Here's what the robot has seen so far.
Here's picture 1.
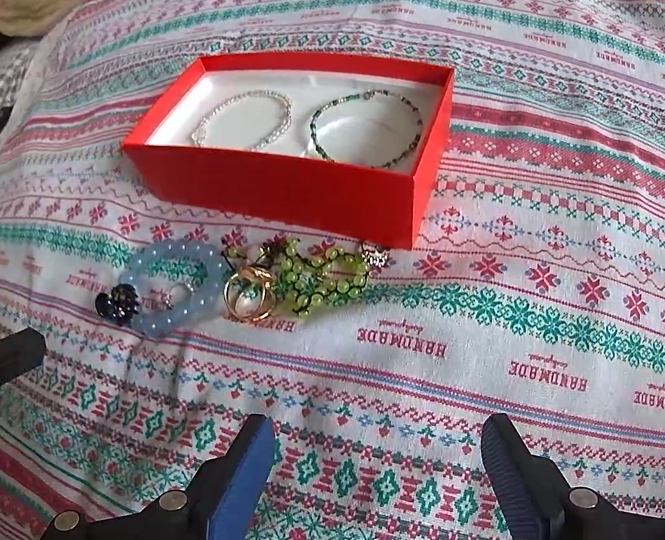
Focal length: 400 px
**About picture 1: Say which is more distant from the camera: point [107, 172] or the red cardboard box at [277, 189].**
point [107, 172]

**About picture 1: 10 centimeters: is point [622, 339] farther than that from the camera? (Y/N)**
Y

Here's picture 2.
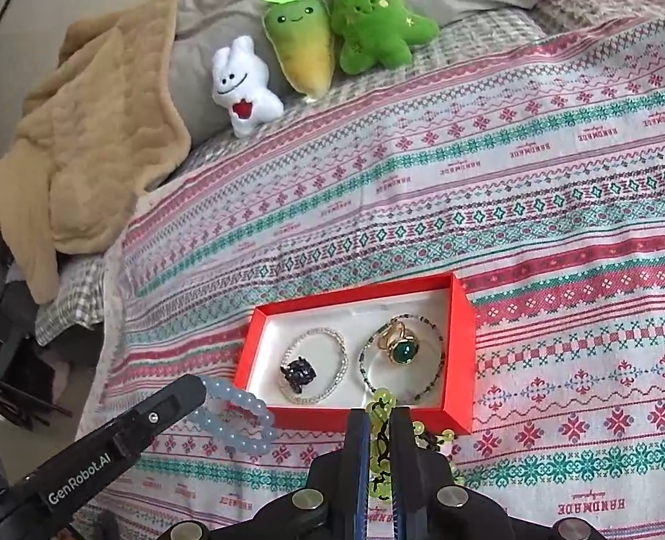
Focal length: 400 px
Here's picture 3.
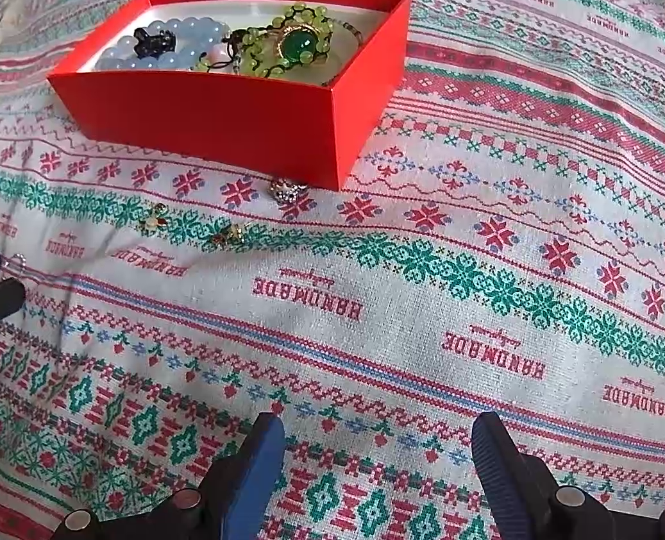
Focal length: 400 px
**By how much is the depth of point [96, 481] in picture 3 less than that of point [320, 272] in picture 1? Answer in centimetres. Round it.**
9 centimeters

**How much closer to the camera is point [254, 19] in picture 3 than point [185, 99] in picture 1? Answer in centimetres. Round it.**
6 centimeters

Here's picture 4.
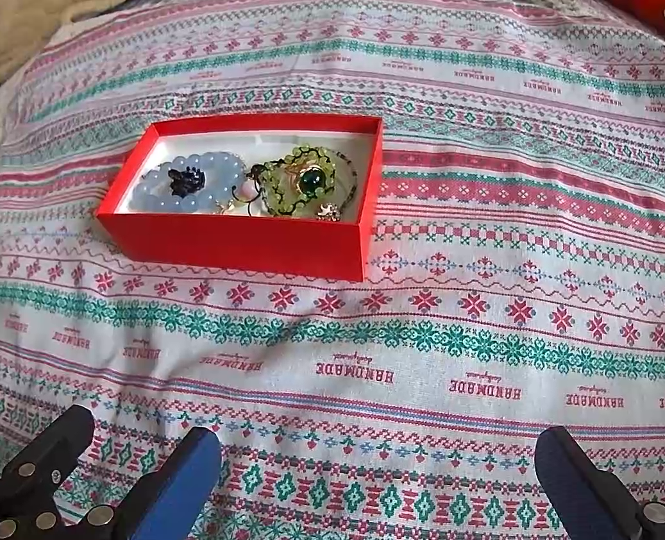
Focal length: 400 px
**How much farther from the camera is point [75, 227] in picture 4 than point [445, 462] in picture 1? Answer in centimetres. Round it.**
13 centimeters

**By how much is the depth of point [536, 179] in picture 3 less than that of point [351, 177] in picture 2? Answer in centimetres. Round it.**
28 centimeters

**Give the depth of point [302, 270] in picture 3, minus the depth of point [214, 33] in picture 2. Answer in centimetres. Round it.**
-57 centimeters

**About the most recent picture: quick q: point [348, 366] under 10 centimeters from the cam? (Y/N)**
N

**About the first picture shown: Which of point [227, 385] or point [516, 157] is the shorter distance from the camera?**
point [227, 385]

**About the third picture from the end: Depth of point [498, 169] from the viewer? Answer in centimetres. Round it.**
about 34 centimeters

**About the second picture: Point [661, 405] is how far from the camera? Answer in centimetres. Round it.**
about 16 centimeters

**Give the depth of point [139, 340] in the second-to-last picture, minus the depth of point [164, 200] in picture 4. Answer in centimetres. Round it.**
-9 centimeters

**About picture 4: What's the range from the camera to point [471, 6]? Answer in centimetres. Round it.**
about 38 centimeters

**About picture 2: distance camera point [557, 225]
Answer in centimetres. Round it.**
about 28 centimeters

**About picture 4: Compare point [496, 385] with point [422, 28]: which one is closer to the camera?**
point [496, 385]

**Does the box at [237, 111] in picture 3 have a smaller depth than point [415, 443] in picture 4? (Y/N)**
Y

